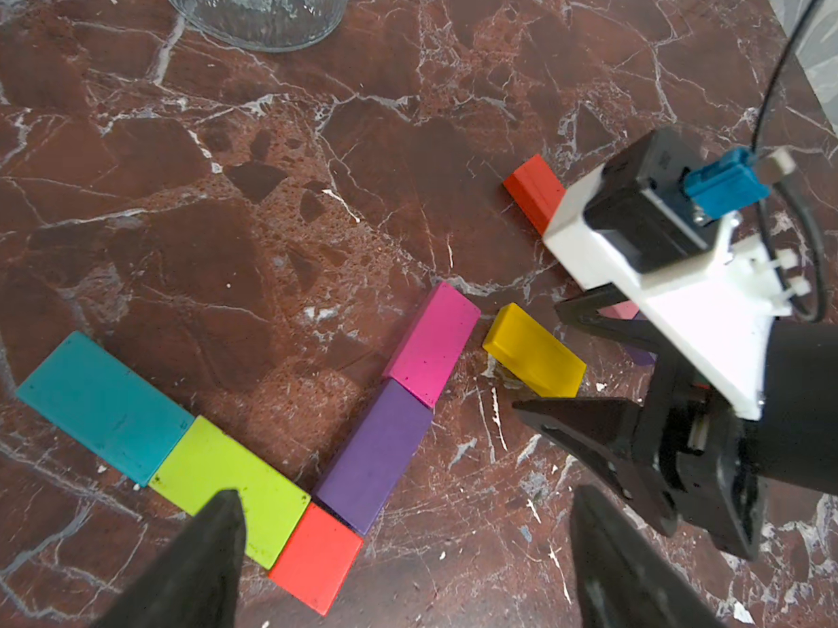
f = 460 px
the purple cube at (358, 482) lateral side - left
the lime green block at (208, 465) separation from fingertips - 13 centimeters
fingertips → the pink bar at (426, 354) - 15 centimeters
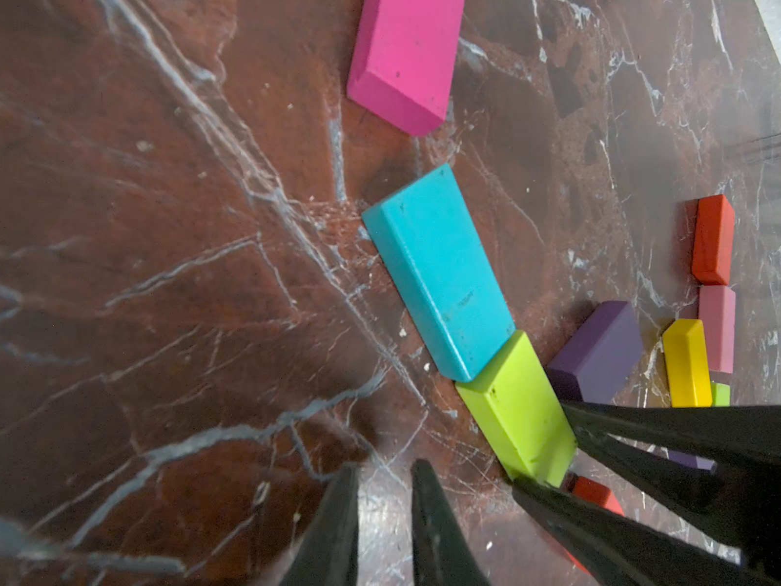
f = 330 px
the yellow bar at (686, 348) lateral side - right
the magenta block at (409, 31) separation from fingertips - 12 centimeters
fingertips → the teal block at (422, 230) - 7 centimeters
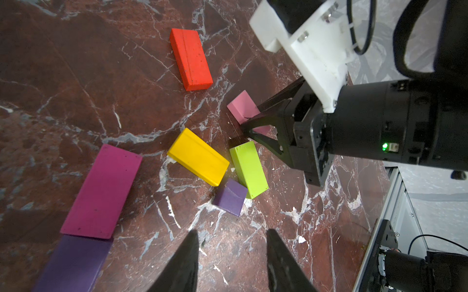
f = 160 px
the pink block at (91, 219) lateral side - left
the purple block at (229, 198) separation from fingertips - 8 centimeters
fingertips → the yellow block at (189, 151) - 9 centimeters
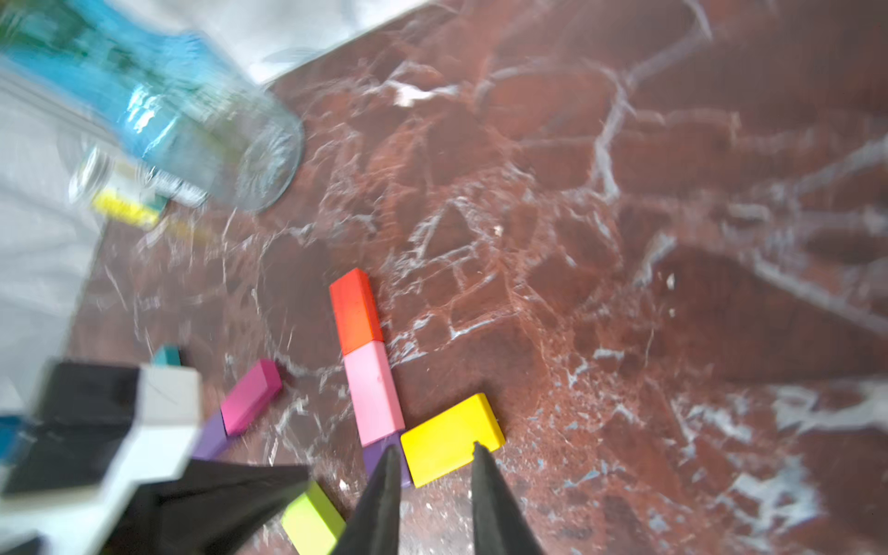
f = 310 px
the lime green block at (312, 523) lateral side - left
the pink block at (371, 384) separation from fingertips - 13 centimeters
fingertips → the yellow block at (439, 444) - 10 centimeters
